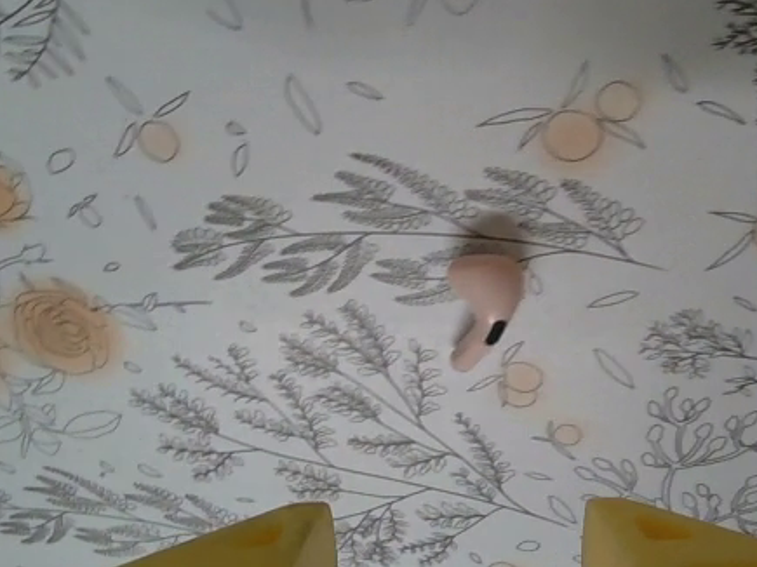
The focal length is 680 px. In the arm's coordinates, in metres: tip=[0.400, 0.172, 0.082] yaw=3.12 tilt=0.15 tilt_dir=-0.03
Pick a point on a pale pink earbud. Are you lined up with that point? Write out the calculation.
Pale pink earbud: pixel (486, 280)
Where the gripper would land: (496, 307)
Offset right in the image ≈ -0.002 m
Offset up in the image ≈ 0.007 m
Image right, in the arm's axes = (cos(yaw), sin(yaw)) = (cos(3.12), sin(3.12)) = (-1.000, 0.022)
Image up, in the arm's axes = (-sin(yaw), cos(yaw)) = (-0.022, -1.000)
Move = offset right × image right + offset up × image up = -0.002 × (-1.000, 0.022) + 0.007 × (-0.022, -1.000) = (0.002, -0.007) m
Goal = tip + move = (0.400, 0.172) + (0.002, -0.007) = (0.402, 0.165) m
Distance to move = √(0.002² + (-0.007)²) = 0.007 m
Lined up (within 0.02 m)? 0.007 < 0.02, so yes
